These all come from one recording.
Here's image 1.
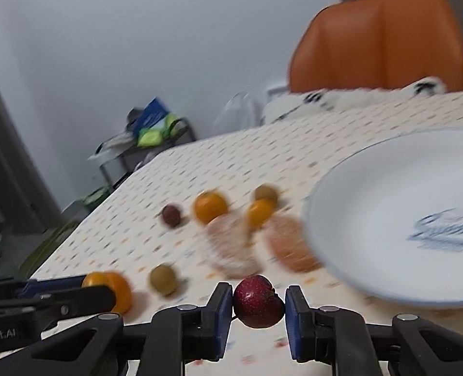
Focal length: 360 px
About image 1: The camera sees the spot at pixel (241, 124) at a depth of 1724 millimeters.
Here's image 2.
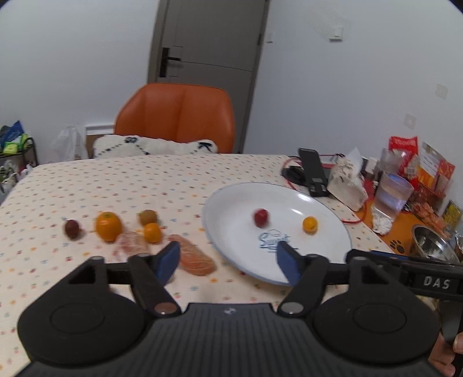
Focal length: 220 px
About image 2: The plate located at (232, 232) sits 294 millimeters from the camera.
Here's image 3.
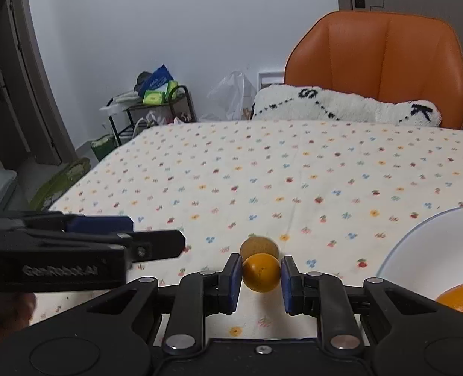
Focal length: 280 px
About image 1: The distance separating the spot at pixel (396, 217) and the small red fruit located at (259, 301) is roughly 186 millimeters.
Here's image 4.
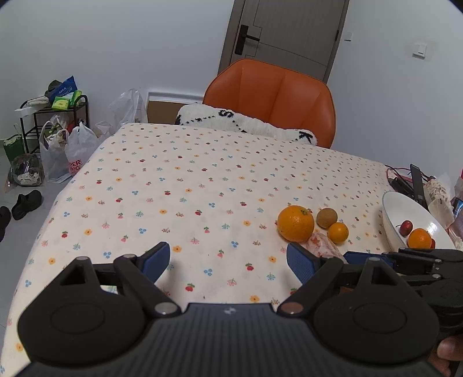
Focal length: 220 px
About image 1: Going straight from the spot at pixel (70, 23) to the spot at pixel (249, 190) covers 2217 millimeters.
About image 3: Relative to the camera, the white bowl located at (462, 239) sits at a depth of 141 millimeters.
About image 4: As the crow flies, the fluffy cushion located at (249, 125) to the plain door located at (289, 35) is 1187 millimeters.
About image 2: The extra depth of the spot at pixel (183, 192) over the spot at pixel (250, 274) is 176 millimeters.
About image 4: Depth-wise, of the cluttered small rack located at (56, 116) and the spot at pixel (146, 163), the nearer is the spot at pixel (146, 163).
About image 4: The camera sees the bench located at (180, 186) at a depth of 257 millimeters.
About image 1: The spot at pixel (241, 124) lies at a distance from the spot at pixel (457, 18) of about 1167 millimeters.
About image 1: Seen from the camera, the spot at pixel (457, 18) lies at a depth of 1292 millimeters.
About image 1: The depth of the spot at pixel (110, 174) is 2322 millimeters.
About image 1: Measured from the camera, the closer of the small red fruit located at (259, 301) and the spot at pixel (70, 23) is the small red fruit located at (259, 301).
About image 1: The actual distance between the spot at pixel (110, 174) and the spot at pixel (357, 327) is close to 2393 millimeters.
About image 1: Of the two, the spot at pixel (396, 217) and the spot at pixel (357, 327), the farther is the spot at pixel (396, 217).
